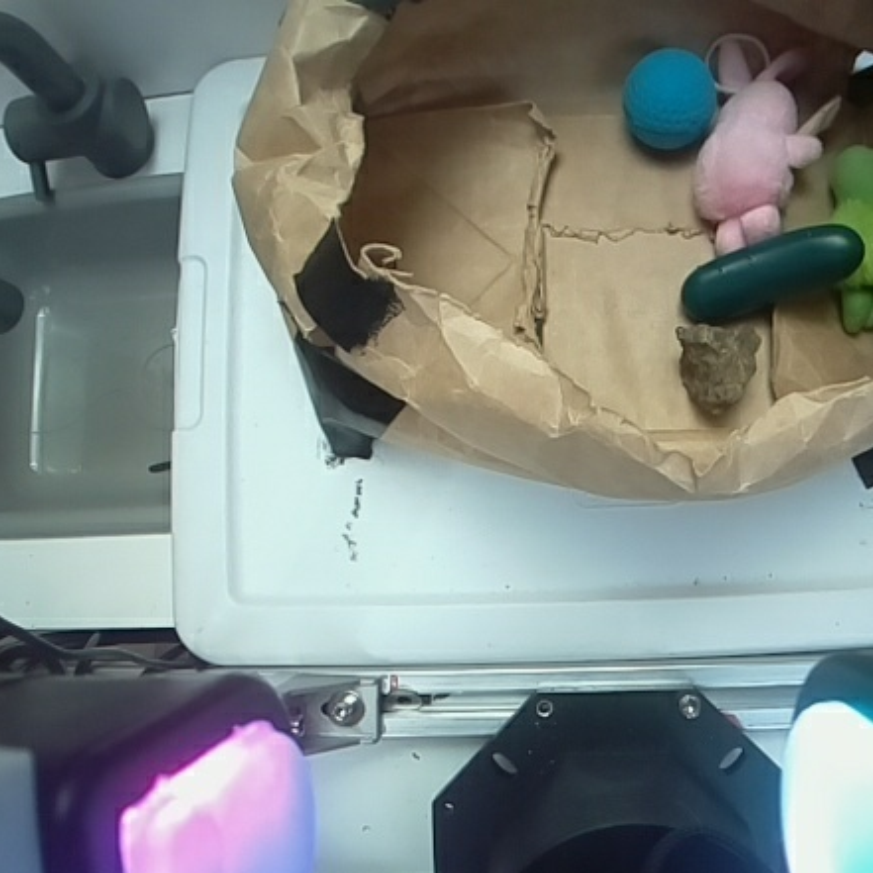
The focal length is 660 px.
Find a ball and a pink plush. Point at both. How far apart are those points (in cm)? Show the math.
Ball: pixel (672, 96), depth: about 26.5 cm
Pink plush: pixel (753, 149), depth: about 25.9 cm
Difference across the image: about 4.1 cm
Depth difference = 26.5 - 25.9 = 0.6 cm
Total distance = sqrt(difference across the image^2 + depth difference^2) = sqrt(4.1^2 + 0.6^2) = 4.1 cm
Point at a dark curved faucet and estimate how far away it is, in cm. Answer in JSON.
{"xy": [24, 107], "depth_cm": 28.3}
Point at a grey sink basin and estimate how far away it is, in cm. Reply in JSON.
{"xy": [46, 377], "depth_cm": 37.8}
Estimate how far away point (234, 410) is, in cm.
29.7
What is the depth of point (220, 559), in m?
0.289
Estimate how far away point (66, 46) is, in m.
0.292
